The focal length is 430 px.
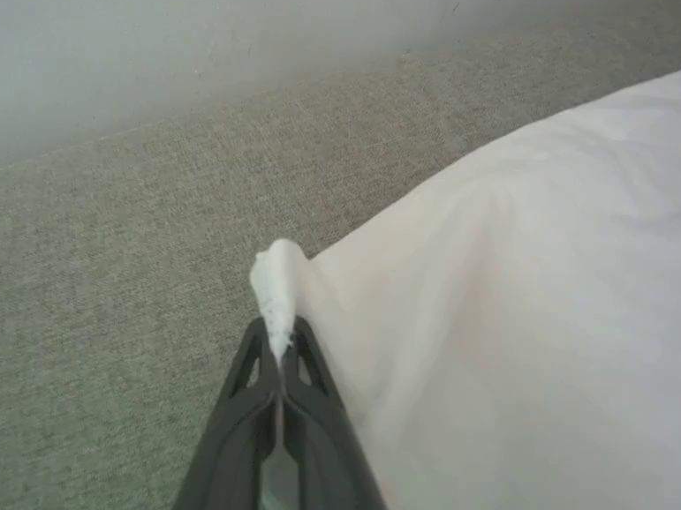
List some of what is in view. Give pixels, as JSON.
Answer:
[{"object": "garment", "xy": [278, 289]}]

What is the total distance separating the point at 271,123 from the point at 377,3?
17.9 cm

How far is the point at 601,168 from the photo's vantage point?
16.0cm

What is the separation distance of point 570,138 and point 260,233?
117 mm

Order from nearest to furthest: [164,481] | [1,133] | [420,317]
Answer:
[164,481] → [420,317] → [1,133]

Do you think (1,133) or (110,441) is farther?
(1,133)

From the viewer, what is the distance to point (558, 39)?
206 mm

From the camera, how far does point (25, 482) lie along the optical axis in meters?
0.09

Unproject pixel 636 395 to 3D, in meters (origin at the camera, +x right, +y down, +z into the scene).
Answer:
(0.077, 0.037, 0.117)

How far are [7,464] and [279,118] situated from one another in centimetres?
14.0

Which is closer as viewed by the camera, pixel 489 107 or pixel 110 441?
pixel 110 441

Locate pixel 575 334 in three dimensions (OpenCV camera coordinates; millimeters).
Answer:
(66, 23, 127)

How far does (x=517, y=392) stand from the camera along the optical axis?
12.0 centimetres

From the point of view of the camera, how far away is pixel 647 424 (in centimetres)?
11.3

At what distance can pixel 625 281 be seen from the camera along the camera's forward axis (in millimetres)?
136

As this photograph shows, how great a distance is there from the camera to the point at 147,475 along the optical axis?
3.52 inches

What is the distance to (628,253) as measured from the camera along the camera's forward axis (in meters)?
0.14

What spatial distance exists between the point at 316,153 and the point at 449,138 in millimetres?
48
